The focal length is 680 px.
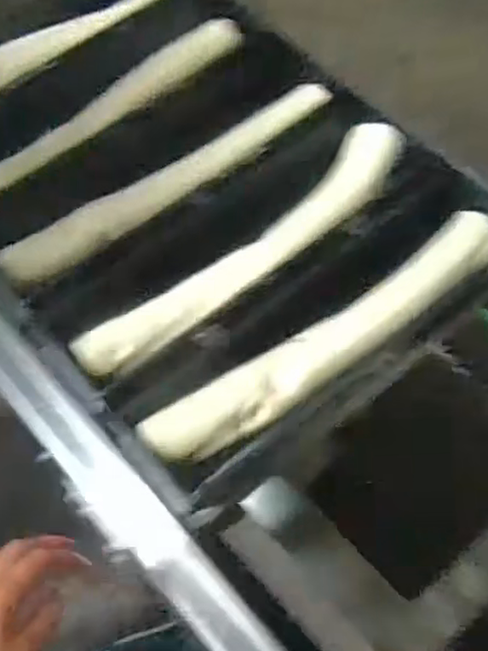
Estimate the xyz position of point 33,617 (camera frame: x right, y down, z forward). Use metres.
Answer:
(-0.126, 0.175, 0.381)

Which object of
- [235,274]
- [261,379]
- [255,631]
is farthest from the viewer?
[235,274]

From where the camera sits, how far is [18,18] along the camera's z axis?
102.0 centimetres

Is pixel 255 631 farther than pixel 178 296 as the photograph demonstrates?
No

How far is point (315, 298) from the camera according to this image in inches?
22.85

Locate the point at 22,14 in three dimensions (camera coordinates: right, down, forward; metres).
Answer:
(-0.326, -0.451, 1.025)

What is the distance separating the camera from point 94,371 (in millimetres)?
536

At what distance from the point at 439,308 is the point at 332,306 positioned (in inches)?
3.43

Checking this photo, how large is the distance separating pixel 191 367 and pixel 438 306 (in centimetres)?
20.7

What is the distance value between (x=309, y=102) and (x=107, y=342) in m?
0.31

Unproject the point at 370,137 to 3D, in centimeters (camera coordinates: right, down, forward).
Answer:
(11.0, -16.4, 64.1)

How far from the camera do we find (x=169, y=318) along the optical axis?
57.4 centimetres

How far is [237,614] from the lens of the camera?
486 millimetres

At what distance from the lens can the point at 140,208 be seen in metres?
0.62

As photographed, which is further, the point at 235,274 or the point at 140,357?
the point at 235,274

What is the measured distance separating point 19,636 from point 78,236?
348 mm

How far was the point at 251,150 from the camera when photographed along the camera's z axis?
663 millimetres

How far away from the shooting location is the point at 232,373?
549 millimetres

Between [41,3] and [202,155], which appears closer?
[202,155]

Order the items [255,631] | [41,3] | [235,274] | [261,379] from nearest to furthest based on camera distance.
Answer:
[255,631] → [261,379] → [235,274] → [41,3]

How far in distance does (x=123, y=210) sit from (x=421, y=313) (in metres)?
0.27

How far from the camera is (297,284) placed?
588mm

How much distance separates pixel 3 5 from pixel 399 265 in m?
0.76
